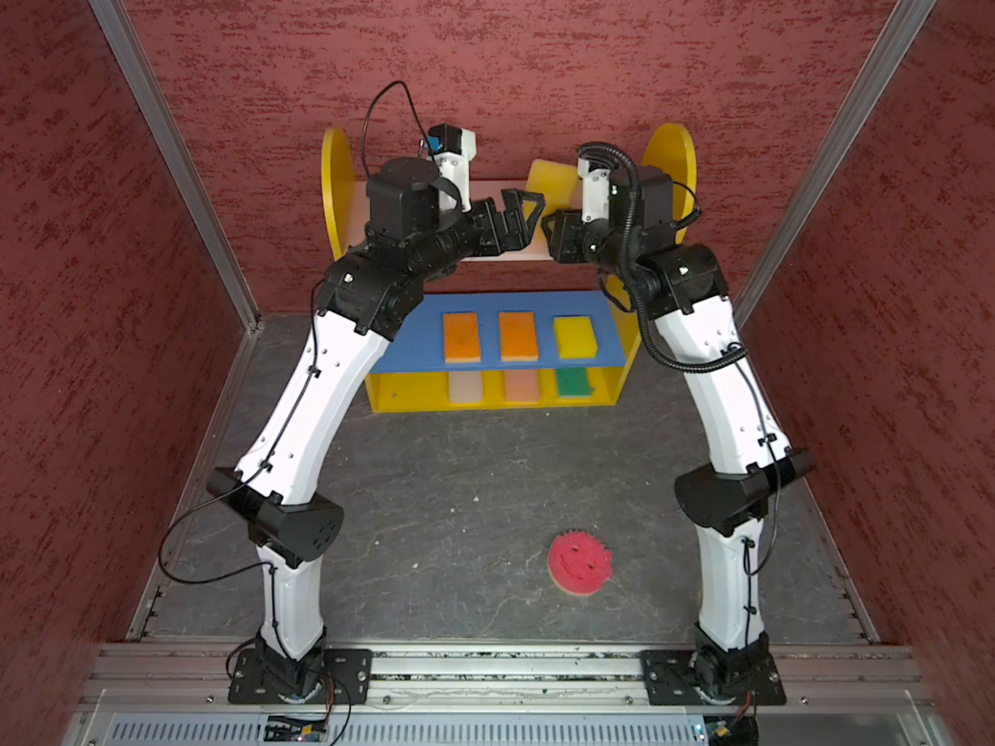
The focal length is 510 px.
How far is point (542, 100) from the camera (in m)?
0.874
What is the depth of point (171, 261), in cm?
95.1
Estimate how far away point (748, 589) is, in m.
0.614
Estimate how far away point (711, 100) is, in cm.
87.6
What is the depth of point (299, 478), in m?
0.474
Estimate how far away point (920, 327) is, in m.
0.764
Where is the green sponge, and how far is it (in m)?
(572, 380), 1.079 m
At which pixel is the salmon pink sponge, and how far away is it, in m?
(521, 385), 1.059 m
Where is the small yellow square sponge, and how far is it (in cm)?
(572, 340), 97.1 cm
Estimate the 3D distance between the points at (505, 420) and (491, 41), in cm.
67.2
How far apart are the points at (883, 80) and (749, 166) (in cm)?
21.9
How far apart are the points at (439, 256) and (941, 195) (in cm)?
74.9
